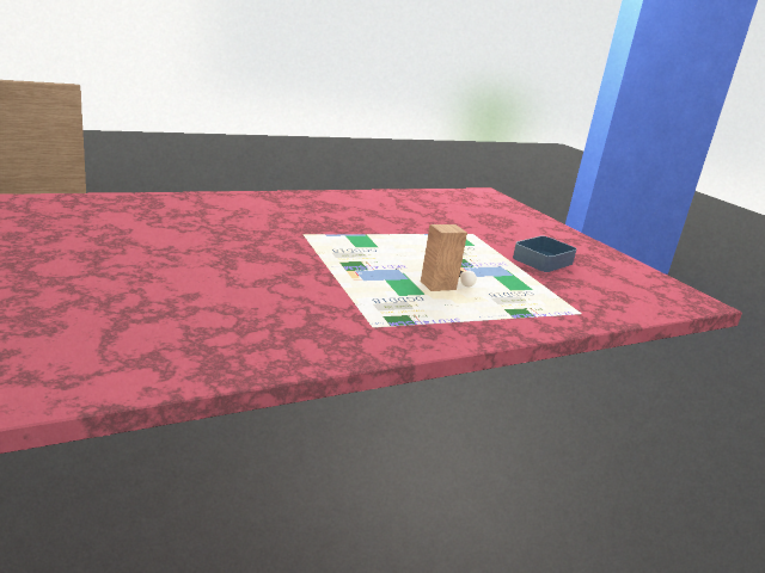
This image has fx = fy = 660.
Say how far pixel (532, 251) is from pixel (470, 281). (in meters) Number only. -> 0.202
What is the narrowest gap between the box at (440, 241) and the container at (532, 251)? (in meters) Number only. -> 0.209
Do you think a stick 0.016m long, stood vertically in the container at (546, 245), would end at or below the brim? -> Yep
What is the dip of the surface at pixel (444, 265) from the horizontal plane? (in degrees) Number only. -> 90
